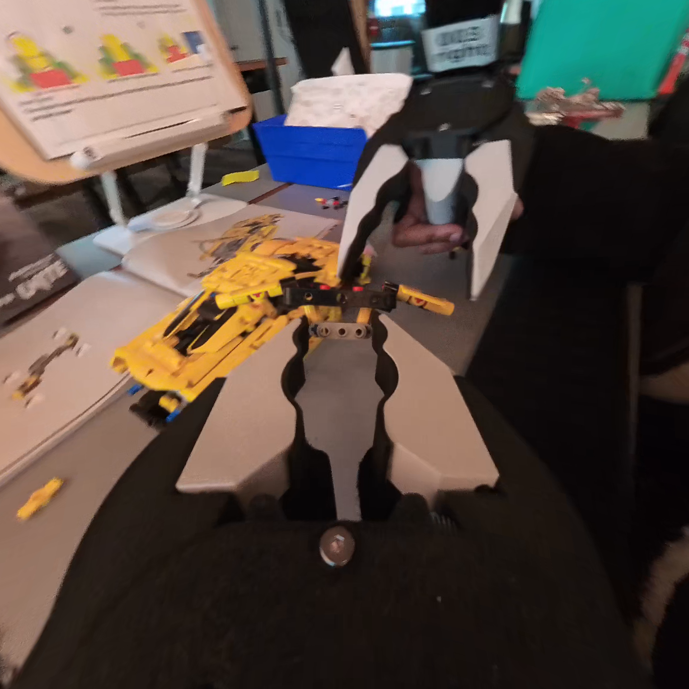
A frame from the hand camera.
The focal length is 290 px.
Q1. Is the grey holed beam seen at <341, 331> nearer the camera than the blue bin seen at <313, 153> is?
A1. Yes.

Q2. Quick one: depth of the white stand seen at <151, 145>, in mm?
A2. 362 mm.

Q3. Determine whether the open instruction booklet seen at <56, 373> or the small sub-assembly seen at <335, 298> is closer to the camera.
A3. The small sub-assembly.

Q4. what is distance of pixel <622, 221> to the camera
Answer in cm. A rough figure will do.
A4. 27 cm.

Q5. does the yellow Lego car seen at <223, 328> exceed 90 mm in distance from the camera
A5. Yes.

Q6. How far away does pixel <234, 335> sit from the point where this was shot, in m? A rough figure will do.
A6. 0.22 m.

